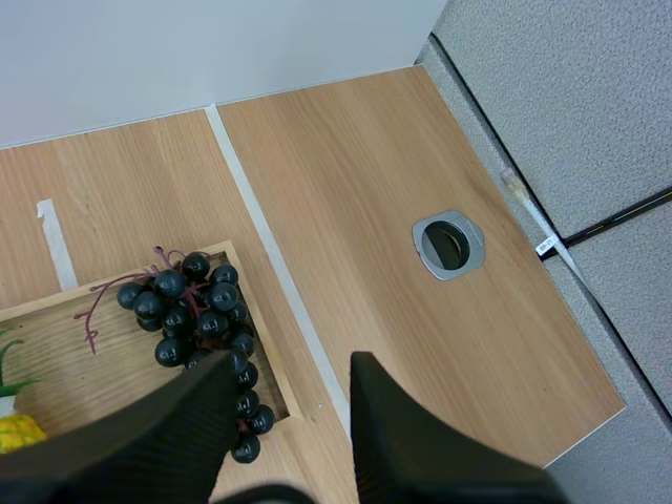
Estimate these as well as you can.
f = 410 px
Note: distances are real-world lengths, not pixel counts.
> I'd like to know the distance between the spot at pixel (x=390, y=200) and the spot at pixel (x=501, y=230). A rough figure will do.
13 centimeters
> does the camera sit more than 61 centimeters from the spot at pixel (x=300, y=198)
(Y/N)
N
> Nearer to camera: the spot at pixel (x=501, y=230), or the spot at pixel (x=450, y=380)?
the spot at pixel (x=450, y=380)
> How far away from the viewer does the spot at pixel (x=55, y=284) sit? A rough figure will do.
33 centimeters
> What's the range from the camera to the spot at pixel (x=211, y=253)? A rough figure will do.
34 centimeters
